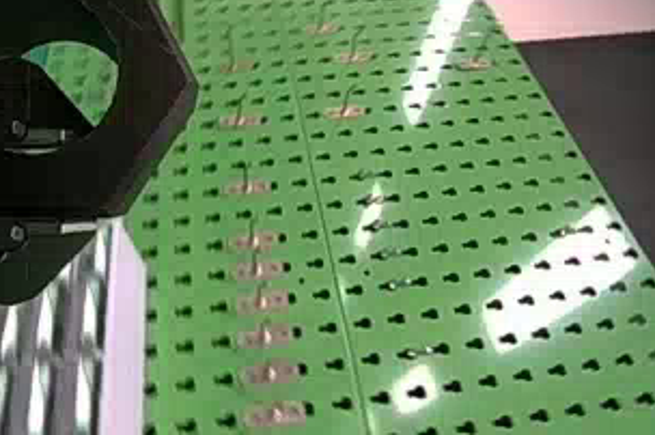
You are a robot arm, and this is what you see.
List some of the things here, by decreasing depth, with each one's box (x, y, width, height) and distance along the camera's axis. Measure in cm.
1. metal pegboard hook: [306, 0, 32, 34], 103.5 cm
2. metal pegboard hook: [338, 24, 35, 41], 97.4 cm
3. metal pegboard hook: [459, 28, 39, 43], 97.2 cm
4. metal pegboard hook: [222, 24, 32, 49], 95.4 cm
5. metal pegboard hook: [325, 84, 41, 37], 88.8 cm
6. metal pegboard hook: [220, 93, 45, 34], 87.0 cm
7. metal pegboard hook: [226, 162, 45, 32], 78.6 cm
8. metal pegboard hook: [231, 215, 51, 37], 72.6 cm

